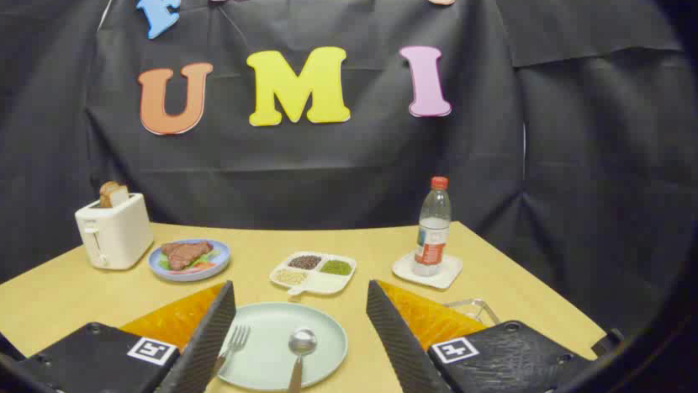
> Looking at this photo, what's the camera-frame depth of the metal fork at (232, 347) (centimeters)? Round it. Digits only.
30
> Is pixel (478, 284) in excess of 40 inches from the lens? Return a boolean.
False
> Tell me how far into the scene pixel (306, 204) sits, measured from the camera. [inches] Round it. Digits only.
37
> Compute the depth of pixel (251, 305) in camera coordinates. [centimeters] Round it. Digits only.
37
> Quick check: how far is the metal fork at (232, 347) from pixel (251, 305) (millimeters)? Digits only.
92
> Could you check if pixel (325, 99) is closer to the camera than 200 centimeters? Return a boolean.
True
